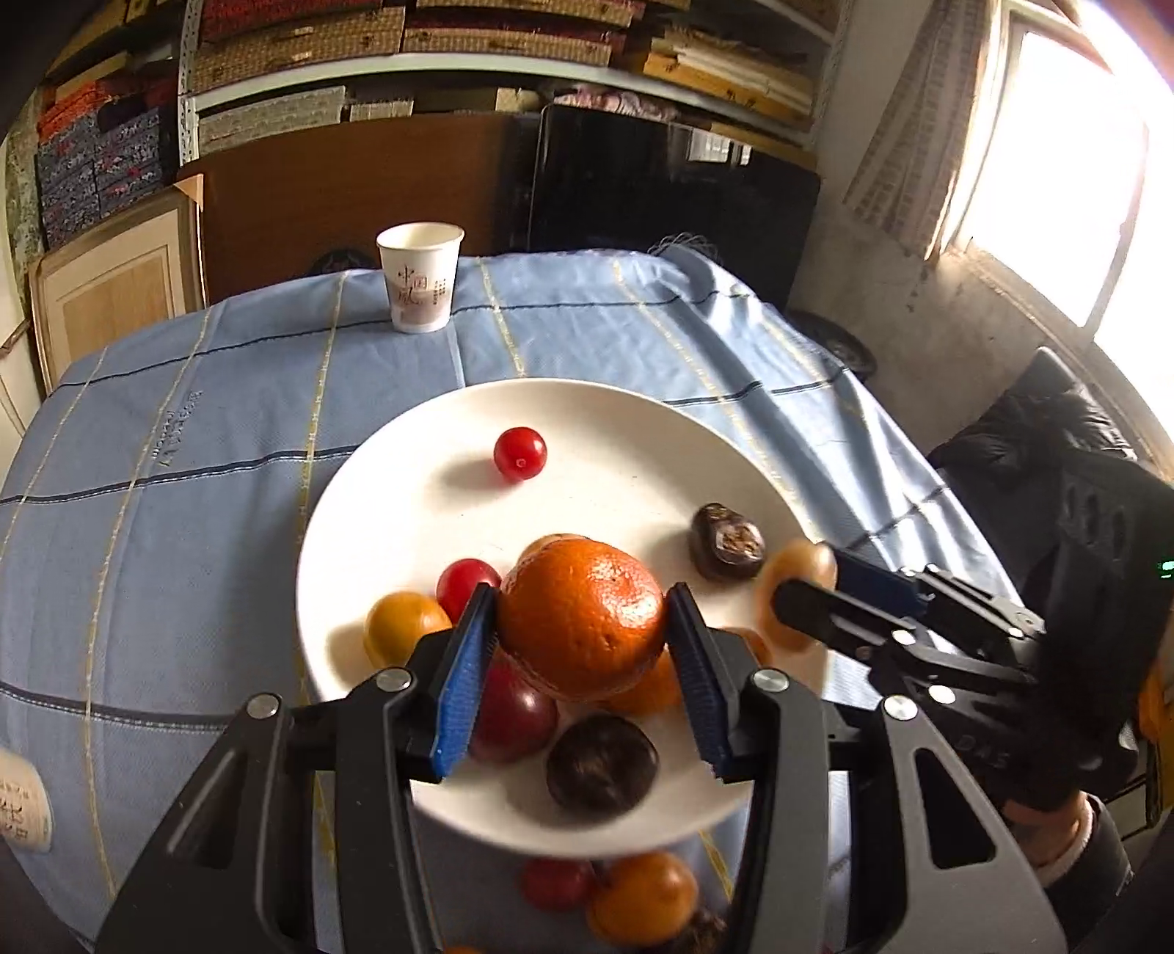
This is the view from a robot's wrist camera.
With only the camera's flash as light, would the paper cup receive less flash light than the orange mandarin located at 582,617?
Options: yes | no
yes

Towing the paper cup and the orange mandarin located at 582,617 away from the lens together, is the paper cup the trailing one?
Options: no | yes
no

